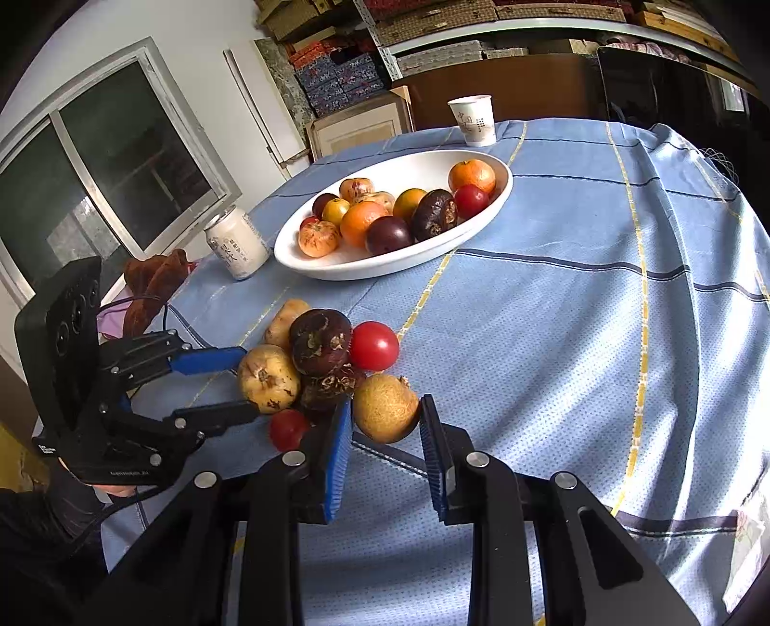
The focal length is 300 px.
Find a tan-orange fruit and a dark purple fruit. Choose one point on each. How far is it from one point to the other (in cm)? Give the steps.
Tan-orange fruit: pixel (466, 172), depth ≈ 23.9 cm
Dark purple fruit: pixel (389, 233), depth ≈ 22.0 cm
Difference in the image plane ≈ 10.1 cm
Depth difference = 23.9 − 22.0 = 1.9 cm
Straight-line distance = √(difference in the image plane² + depth difference²) = √(10.1² + 1.9²) = 10.3 cm
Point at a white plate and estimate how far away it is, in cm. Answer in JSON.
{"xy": [423, 170], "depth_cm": 34.8}
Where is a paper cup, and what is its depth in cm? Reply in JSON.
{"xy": [471, 111], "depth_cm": 35.8}
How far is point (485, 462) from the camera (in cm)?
7.7
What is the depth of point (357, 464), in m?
0.149
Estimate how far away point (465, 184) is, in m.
0.241
